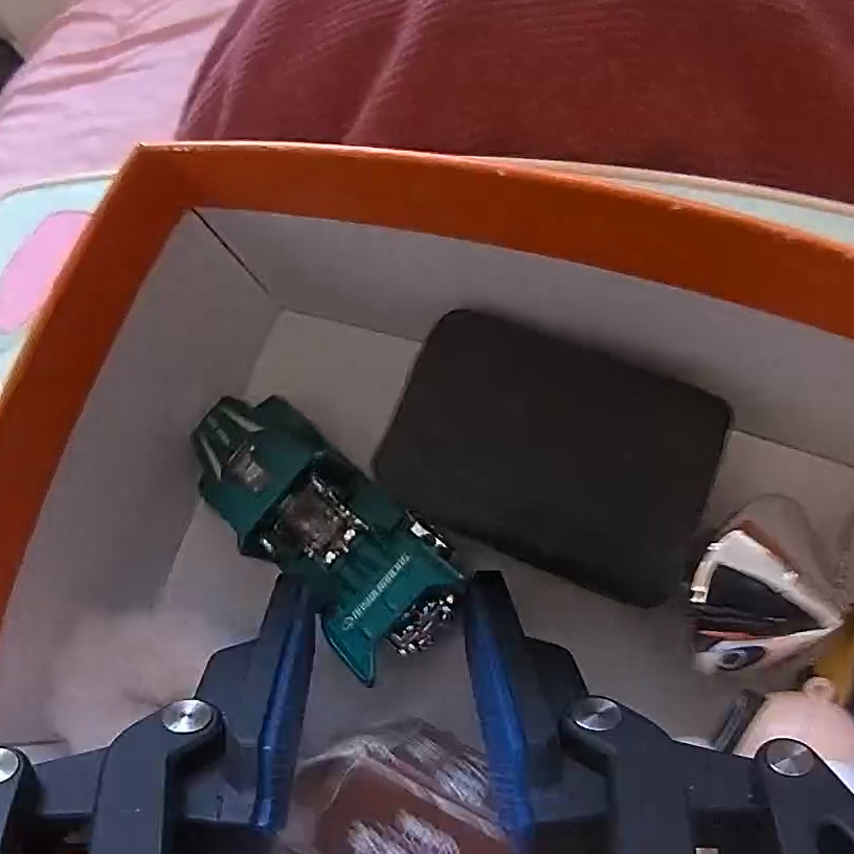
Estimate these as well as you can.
The green toy car width? Answer in millimeters.
26
Camera-to-green toy car range? Answer in millimeters.
126
